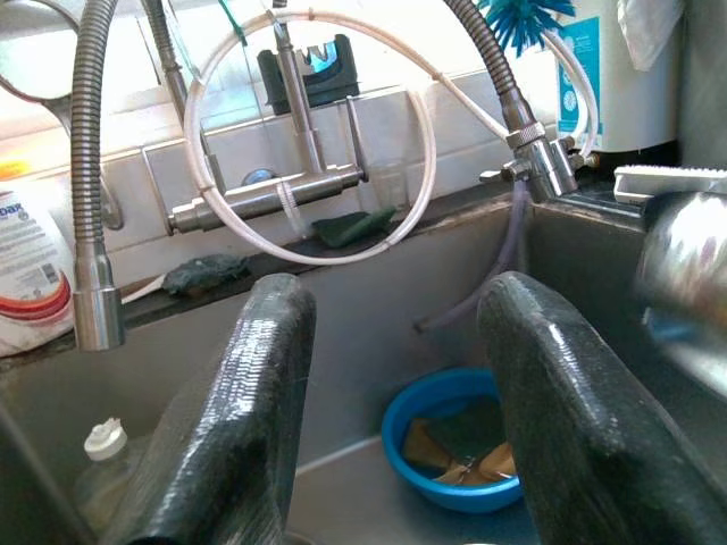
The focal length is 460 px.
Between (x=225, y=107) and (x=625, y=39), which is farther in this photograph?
(x=225, y=107)

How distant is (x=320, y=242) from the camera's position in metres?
0.46

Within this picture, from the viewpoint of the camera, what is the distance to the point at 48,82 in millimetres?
384

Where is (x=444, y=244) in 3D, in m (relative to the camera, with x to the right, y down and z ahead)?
(0.082, -0.027, 0.466)

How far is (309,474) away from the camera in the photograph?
478 millimetres

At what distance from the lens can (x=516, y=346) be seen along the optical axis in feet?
0.27

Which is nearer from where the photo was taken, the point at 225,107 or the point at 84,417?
the point at 84,417

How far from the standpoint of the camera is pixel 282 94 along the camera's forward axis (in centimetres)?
43.6

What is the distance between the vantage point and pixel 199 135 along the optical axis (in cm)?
38.1

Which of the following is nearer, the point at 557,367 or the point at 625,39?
the point at 557,367

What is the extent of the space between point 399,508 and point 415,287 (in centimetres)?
21.2

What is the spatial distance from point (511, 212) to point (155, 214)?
35.5 cm

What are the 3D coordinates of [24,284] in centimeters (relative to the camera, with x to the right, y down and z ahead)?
(-27.6, 1.1, 36.2)

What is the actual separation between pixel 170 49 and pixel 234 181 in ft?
0.41

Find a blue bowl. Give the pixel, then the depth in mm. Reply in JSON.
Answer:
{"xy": [456, 457], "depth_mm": 439}

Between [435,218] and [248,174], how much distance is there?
7.67 inches

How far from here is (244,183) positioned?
0.44 meters

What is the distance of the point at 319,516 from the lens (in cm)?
43.0
